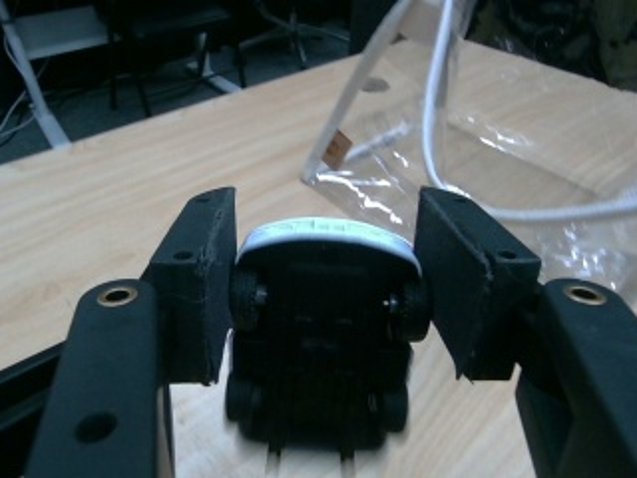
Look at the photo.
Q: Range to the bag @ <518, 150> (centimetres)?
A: 43.7
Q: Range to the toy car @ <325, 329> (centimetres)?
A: 10.1
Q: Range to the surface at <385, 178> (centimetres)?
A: 39.0
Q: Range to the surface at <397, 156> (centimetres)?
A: 41.8
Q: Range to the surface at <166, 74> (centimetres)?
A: 201.3
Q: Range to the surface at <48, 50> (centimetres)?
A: 157.3
